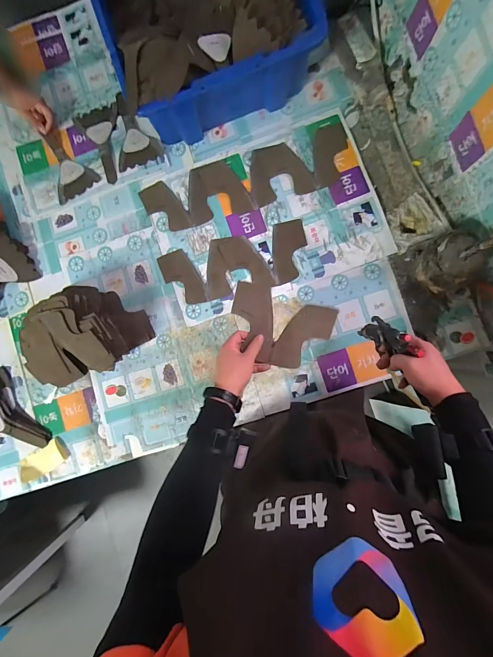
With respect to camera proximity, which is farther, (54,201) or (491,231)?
(54,201)

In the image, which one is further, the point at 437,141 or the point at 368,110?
the point at 368,110

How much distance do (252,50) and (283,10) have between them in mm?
90

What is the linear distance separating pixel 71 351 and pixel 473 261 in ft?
2.783

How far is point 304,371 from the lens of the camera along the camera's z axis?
0.703 m

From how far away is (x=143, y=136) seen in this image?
78.8cm

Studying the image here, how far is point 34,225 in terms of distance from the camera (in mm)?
802

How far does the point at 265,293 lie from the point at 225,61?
499 millimetres

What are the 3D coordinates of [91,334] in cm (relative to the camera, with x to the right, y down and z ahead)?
(-33.1, 1.2, 65.2)

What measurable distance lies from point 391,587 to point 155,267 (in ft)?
2.331

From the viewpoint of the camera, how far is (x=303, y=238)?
72.6 centimetres

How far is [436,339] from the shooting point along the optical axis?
0.683 meters

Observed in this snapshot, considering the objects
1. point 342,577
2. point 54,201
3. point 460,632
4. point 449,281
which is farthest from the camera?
point 54,201

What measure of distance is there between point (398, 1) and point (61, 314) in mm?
971

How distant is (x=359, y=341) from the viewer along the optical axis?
27.11 inches

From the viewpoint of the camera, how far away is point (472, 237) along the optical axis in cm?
59.1

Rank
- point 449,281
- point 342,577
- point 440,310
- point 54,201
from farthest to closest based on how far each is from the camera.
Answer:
point 54,201, point 440,310, point 449,281, point 342,577

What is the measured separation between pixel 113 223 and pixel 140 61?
342 millimetres

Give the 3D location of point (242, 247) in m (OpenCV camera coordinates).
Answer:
(-0.010, -0.195, 0.735)

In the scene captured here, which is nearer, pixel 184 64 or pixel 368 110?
pixel 184 64

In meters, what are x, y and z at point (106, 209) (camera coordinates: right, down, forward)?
(-0.359, -0.306, 0.786)

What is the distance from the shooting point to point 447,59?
0.576 metres

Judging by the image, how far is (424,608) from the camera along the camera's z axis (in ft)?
0.687
